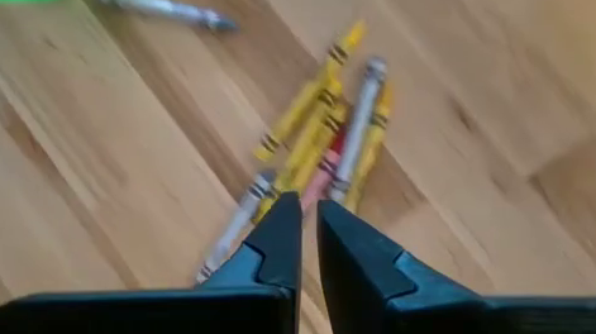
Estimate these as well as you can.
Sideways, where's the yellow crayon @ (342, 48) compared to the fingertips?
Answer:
2.4 centimeters to the right
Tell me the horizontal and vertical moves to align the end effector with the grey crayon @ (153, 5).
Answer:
8.6 centimeters to the left, 4.7 centimeters up
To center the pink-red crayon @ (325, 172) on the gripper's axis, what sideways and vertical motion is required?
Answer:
1.6 centimeters to the right, 3.9 centimeters down
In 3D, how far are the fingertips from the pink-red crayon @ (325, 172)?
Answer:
approx. 11.8 centimeters
